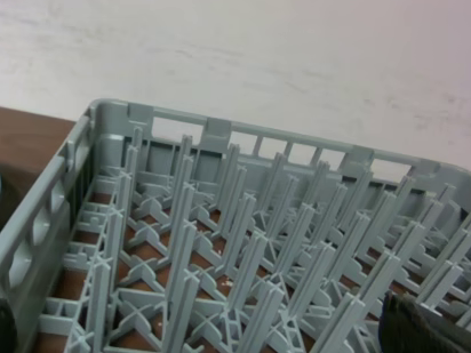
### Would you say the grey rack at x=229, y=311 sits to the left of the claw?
No.

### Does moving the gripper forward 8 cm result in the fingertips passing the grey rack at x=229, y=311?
No.

